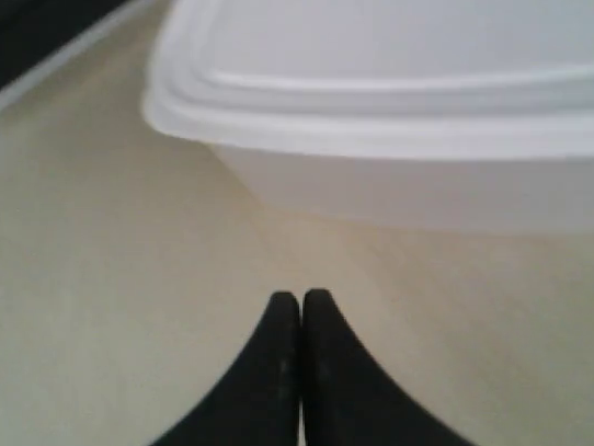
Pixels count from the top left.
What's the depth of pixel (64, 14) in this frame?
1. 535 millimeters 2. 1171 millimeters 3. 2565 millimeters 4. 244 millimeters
4.

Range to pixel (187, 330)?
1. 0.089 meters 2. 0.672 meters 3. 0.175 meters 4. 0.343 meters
3.

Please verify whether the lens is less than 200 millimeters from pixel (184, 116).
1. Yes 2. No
1.

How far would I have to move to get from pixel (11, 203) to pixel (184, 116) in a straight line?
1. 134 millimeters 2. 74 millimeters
1.

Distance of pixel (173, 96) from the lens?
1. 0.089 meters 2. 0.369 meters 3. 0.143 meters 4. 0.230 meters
3.

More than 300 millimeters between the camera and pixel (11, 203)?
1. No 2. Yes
1.

